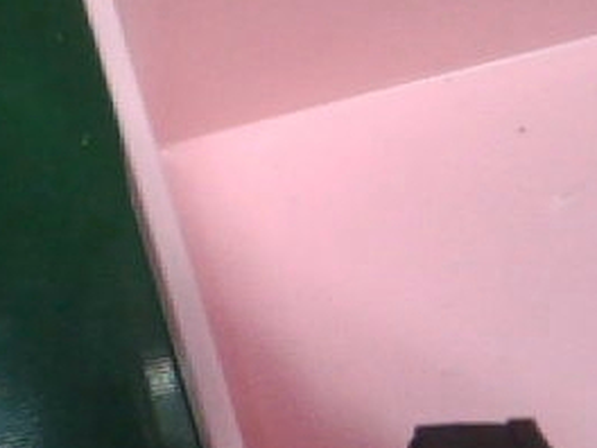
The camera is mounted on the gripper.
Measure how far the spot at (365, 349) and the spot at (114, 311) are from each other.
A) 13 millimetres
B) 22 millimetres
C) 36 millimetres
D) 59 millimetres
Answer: D
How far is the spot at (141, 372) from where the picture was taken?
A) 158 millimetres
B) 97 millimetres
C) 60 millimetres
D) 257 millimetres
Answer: D
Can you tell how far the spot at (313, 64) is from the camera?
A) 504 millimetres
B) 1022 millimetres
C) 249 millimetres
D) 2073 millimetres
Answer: C
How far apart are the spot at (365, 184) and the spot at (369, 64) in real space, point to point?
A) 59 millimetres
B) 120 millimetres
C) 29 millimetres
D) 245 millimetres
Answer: C
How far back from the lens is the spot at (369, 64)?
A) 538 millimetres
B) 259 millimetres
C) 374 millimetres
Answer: B
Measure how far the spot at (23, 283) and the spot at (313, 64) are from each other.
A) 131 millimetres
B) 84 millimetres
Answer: B
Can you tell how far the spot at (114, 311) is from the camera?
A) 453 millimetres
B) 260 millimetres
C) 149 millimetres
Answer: B
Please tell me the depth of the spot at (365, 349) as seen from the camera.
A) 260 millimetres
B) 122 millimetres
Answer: A
